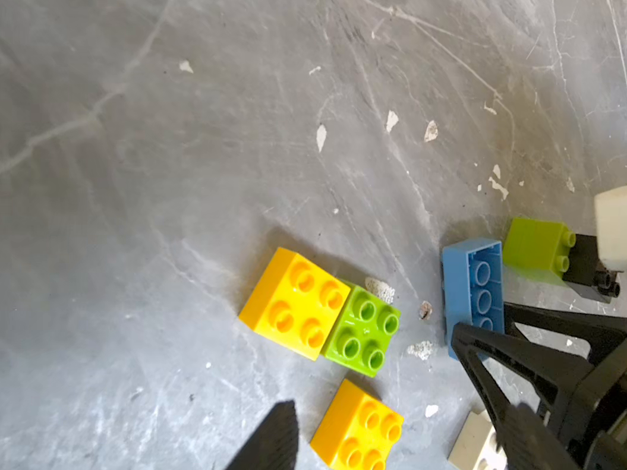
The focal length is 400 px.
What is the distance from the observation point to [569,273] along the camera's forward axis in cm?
22.9

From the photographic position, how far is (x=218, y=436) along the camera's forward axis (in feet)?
0.588

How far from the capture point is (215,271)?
0.171m

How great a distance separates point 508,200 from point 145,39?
0.226m

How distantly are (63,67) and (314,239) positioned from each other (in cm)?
10.7

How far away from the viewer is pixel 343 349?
177 mm

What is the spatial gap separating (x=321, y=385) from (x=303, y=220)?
76 millimetres

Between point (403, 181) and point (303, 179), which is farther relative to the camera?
point (403, 181)

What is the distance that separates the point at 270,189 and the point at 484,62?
0.163 metres

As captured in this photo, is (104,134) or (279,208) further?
(279,208)

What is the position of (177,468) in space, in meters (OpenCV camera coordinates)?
(-0.049, 0.083, 0.173)

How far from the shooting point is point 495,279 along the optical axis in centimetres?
22.4

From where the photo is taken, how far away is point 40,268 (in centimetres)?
14.6

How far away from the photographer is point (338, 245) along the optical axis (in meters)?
0.197

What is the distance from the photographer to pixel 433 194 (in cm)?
22.3

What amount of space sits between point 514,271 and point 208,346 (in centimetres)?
20.3

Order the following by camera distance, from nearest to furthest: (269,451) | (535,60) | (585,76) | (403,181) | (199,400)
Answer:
(269,451) < (199,400) < (403,181) < (535,60) < (585,76)

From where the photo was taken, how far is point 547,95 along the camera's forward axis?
0.886 feet

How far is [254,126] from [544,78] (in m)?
0.229

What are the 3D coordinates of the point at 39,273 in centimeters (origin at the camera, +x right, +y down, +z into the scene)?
(-8.3, 1.0, 14.6)

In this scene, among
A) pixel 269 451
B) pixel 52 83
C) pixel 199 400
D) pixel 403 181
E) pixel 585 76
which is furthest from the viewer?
pixel 585 76

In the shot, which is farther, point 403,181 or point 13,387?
point 403,181

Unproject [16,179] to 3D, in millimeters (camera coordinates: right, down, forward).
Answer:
(-87, -17, 141)
